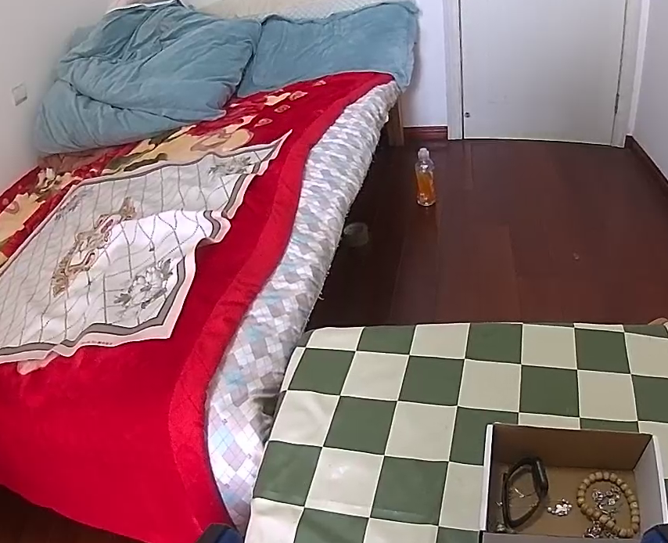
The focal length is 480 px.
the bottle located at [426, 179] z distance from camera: 1.84 metres
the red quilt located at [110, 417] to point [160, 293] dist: 0.25 metres
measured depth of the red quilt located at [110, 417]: 0.61 metres
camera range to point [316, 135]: 1.31 metres
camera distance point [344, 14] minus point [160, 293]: 1.22 metres
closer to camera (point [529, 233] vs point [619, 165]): Point [529, 233]
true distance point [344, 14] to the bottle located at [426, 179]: 0.93 metres
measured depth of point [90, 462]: 0.64 metres
